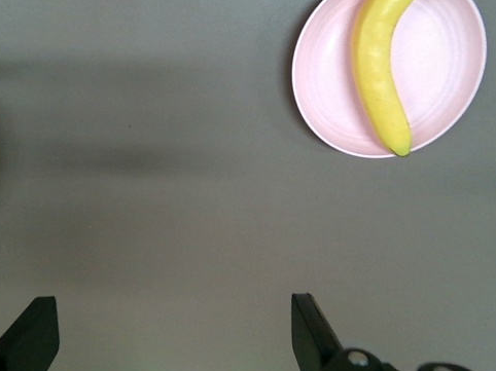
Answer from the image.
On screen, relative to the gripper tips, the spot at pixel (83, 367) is lower.
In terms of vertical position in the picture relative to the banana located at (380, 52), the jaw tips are further down.
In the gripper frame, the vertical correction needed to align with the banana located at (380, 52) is 13.5 centimeters up.
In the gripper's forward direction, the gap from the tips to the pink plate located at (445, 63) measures 26.6 centimeters.
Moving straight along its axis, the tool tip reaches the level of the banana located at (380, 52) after 23.8 centimeters.
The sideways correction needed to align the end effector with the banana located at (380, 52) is 18.8 centimeters to the right.
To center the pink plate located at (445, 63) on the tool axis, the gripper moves 27.0 centimeters to the right and 12.8 centimeters up.
